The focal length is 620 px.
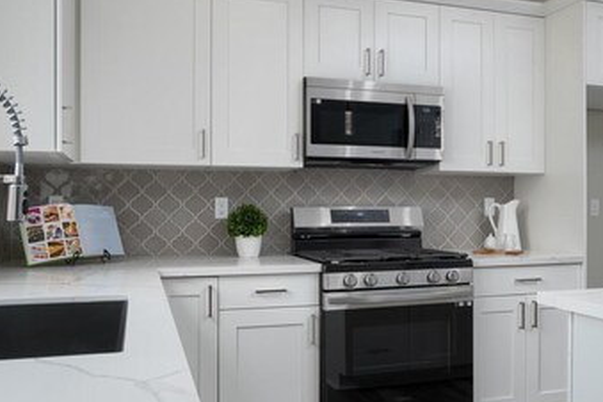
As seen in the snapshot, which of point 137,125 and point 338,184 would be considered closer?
point 137,125

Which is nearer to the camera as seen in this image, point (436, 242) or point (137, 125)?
point (137, 125)

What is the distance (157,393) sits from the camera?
0.86 meters

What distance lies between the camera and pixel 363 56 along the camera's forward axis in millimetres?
3106

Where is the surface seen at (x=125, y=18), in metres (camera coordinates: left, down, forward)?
(0.77, -0.80, 2.85)

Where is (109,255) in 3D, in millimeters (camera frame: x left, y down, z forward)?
(864, 251, 2892)

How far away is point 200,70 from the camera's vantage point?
2.93 meters

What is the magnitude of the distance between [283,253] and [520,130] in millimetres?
1479

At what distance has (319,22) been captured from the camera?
306 cm

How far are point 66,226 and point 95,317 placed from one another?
1.07m

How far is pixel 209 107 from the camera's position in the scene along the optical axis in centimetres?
294

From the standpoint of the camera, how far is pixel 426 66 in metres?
3.21

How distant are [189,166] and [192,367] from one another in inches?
36.2

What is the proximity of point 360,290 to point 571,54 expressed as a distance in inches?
68.0

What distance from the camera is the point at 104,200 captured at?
311cm

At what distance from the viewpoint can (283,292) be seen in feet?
9.00

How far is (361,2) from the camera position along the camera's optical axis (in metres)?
3.11

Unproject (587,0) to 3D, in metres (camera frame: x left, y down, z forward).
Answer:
(-1.48, -1.03, 3.11)

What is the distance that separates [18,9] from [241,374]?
5.45ft

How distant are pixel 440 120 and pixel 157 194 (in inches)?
58.2
